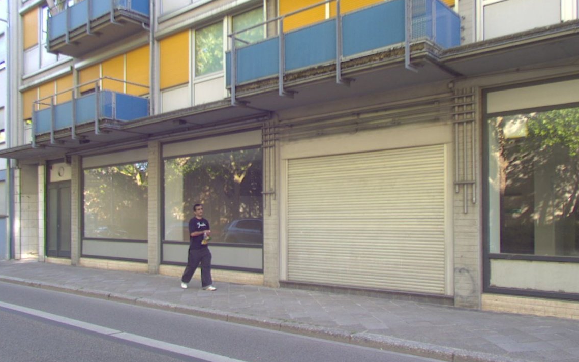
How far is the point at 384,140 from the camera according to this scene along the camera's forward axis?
914 cm

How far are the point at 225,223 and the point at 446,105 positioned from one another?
1342 centimetres

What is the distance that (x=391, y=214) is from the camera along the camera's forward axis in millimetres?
9007

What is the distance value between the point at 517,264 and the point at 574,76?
2.68 meters

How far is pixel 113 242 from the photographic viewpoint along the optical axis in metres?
14.1

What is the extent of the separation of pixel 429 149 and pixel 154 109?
7.43 m

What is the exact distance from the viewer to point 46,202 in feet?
54.5

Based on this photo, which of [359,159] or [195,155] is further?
[195,155]

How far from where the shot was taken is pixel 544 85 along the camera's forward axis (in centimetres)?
763

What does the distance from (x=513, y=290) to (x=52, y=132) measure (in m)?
11.8

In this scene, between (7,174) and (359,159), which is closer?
(359,159)

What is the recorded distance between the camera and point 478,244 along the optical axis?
798 centimetres

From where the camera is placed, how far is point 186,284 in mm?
10448

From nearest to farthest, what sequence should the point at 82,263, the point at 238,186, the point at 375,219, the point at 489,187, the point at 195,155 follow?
the point at 489,187, the point at 375,219, the point at 195,155, the point at 82,263, the point at 238,186

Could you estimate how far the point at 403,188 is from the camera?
8853mm

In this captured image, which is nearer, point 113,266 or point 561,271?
point 561,271

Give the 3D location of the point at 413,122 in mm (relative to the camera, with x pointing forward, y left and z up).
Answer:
(8787, -2069, 954)

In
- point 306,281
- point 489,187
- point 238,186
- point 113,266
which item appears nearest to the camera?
point 489,187

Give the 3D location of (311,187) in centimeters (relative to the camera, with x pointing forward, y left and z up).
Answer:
(1002, -42, -14)

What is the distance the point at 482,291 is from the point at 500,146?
2.37m

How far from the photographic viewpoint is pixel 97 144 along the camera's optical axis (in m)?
14.6

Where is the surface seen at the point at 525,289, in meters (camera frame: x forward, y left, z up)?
(7.65, -3.45, -1.56)

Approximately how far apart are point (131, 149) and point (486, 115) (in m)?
9.34
